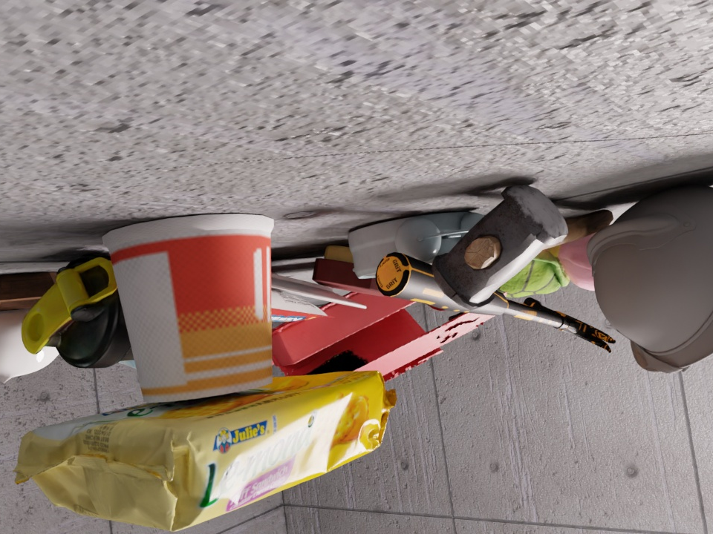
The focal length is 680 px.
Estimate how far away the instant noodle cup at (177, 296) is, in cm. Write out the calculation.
Edge pixels: (188, 215), (188, 400)
Real size: about 13.8 cm
Apparent size = 400 - 215 = 185 px
Distance = focal length * real size / apparent size = 680 * 13.8 / 185 = 50.7 cm
